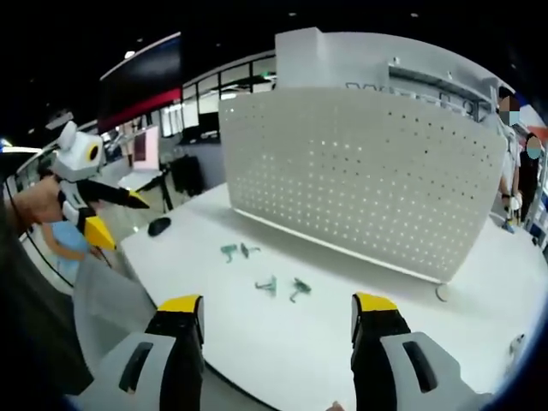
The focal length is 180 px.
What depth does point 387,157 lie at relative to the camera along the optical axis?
0.913 feet

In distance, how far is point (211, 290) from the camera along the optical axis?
0.343 meters

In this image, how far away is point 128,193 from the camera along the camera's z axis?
0.234 metres

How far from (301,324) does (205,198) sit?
62.0 centimetres

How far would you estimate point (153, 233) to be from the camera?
1.627 ft

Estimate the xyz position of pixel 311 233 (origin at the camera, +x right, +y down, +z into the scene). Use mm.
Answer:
(89, 56, 470)

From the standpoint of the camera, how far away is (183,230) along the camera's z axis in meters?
0.528

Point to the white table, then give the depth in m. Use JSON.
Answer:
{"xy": [300, 351], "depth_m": 0.232}

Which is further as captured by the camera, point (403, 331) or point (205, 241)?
point (205, 241)

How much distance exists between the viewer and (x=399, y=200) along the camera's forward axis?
0.979 ft

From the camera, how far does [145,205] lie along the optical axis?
26.8 cm

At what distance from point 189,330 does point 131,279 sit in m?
0.474

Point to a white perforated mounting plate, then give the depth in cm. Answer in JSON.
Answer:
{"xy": [360, 180], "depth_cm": 33.2}

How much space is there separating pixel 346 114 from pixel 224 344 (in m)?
0.467

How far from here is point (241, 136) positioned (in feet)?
1.493

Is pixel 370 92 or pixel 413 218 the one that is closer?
pixel 370 92

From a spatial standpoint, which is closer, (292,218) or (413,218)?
(413,218)

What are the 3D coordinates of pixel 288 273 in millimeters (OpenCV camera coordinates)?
(25, 136, 386)

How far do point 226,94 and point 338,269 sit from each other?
4.740 m

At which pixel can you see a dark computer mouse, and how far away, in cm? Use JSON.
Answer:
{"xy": [158, 226], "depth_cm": 51.3}
